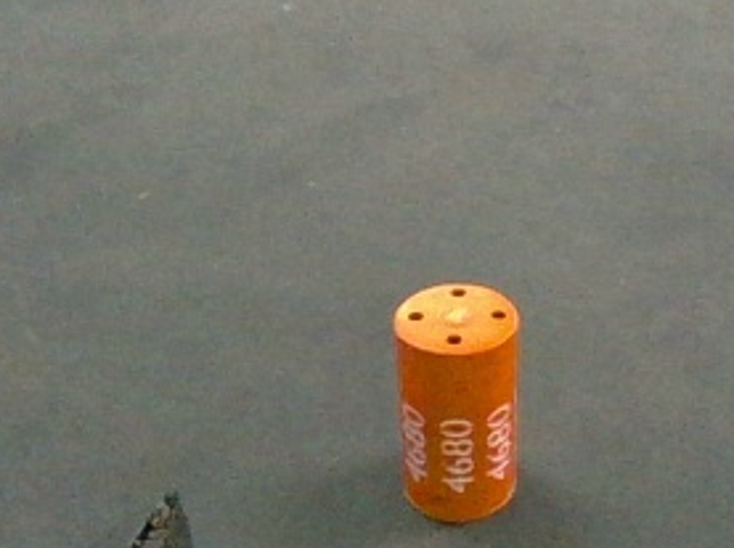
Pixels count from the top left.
<question>0.8 inches wide hole, the cap at pixel (x=459, y=403) pass or not
(Y/N)</question>
<answer>N</answer>
<question>What's the z-distance of the cap at pixel (x=459, y=403) from the camera?</question>
<answer>14.7 inches</answer>
<question>How long is the cap at pixel (x=459, y=403), as best you can tell?</question>
<answer>3.6 inches</answer>
